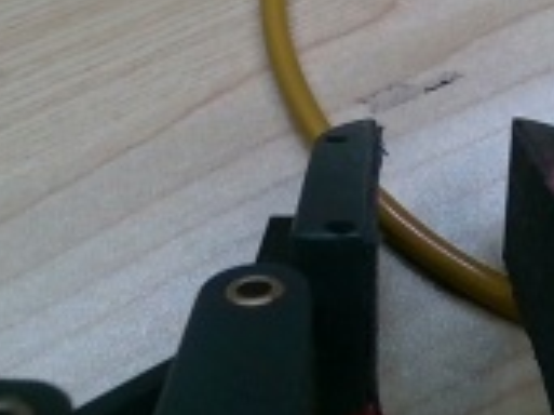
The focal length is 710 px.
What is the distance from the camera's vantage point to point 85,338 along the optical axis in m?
0.113

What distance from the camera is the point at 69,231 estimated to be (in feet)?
0.399

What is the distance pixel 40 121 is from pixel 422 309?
7.6 cm

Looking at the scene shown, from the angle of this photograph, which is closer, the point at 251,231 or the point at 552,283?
the point at 552,283

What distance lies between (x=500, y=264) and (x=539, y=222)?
31mm

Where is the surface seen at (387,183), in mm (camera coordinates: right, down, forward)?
(19, -4, 118)

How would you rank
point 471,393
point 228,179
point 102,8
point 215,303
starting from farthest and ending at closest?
point 102,8, point 228,179, point 471,393, point 215,303

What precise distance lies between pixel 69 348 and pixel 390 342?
0.048m

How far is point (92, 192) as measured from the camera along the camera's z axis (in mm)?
124

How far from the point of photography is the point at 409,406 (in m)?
0.101

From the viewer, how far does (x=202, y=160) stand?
0.124 metres

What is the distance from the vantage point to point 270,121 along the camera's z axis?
0.126 m

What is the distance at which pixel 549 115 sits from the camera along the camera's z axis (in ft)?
0.393

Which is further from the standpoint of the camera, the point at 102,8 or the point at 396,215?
the point at 102,8

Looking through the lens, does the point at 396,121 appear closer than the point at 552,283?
No

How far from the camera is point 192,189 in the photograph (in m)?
0.122

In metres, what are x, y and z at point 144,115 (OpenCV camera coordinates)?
(-0.023, -0.017, 0.130)

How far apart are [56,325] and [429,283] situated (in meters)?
0.057

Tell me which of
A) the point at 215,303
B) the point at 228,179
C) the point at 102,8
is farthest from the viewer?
the point at 102,8

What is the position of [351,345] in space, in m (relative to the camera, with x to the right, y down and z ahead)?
(0.008, 0.015, 0.077)

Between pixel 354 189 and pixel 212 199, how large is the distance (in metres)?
0.045

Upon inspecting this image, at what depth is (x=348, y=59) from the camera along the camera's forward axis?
13.0 centimetres
